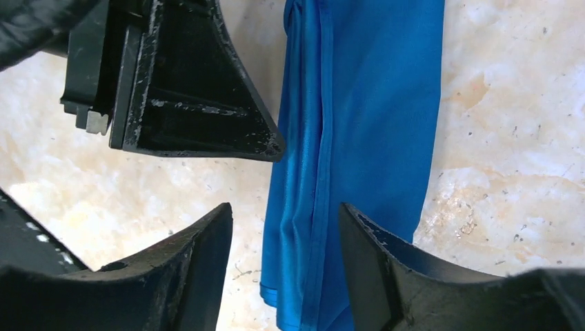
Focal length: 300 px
- Measured only along the gripper's pointing direction, how far away from the fingertips is the cloth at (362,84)? Use millimeters.
- 68mm
- How far is the cloth laterally from where the fingertips are? Use millimeters.
- 45mm right
